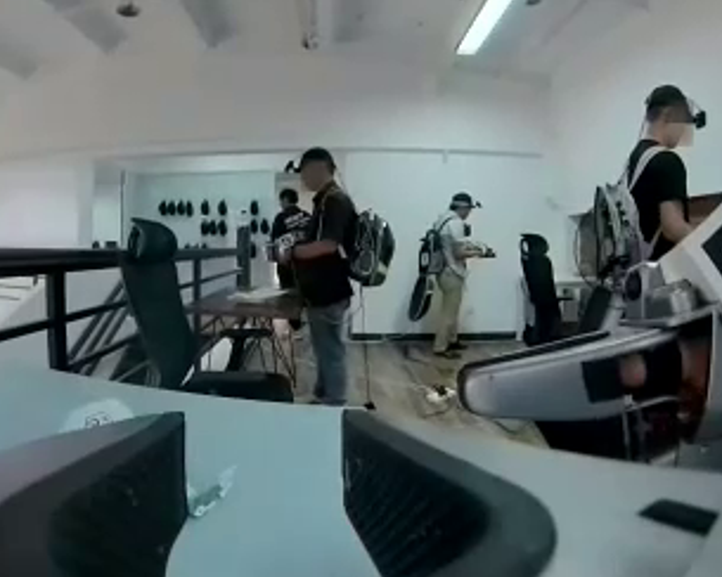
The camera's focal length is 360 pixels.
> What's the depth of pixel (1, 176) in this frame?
348.2 centimetres
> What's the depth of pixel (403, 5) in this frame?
327.9 centimetres
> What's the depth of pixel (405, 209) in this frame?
437.4 centimetres
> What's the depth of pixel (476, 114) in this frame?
431.7 centimetres
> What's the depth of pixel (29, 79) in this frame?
333.1 centimetres
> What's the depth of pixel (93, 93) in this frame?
359.1 centimetres
